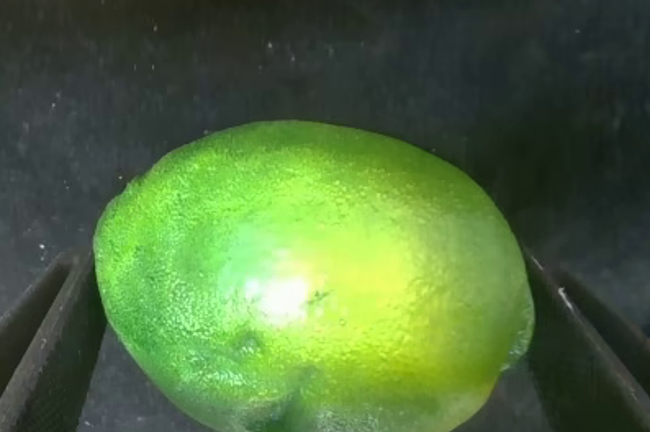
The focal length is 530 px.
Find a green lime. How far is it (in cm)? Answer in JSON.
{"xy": [313, 272], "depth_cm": 7.9}
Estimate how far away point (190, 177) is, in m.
0.09
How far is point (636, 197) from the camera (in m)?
0.13
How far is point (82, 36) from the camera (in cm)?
11.4
